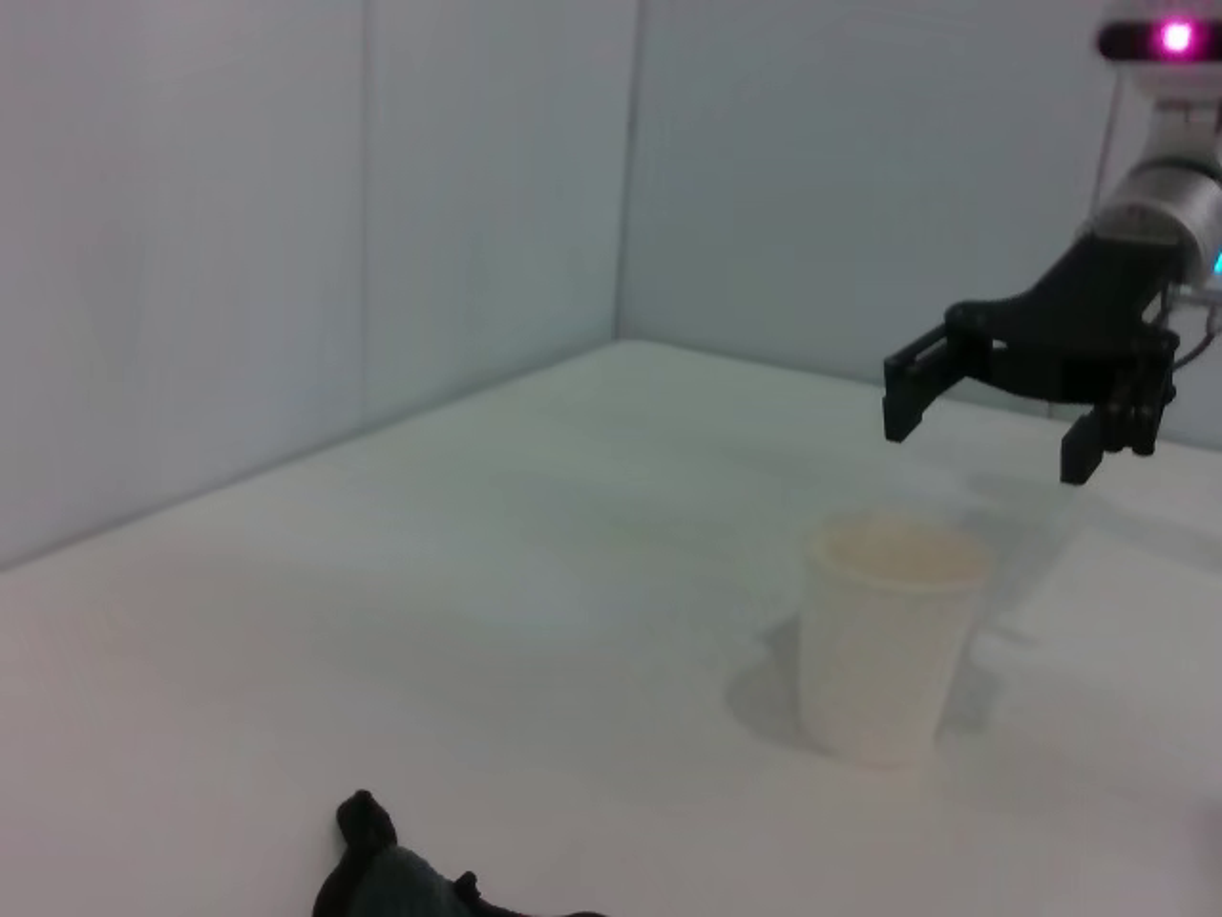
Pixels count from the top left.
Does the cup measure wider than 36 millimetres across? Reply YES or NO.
YES.

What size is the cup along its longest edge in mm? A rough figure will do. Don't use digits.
One hundred one millimetres.

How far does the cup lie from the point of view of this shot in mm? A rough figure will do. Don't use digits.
Four hundred twenty-four millimetres.

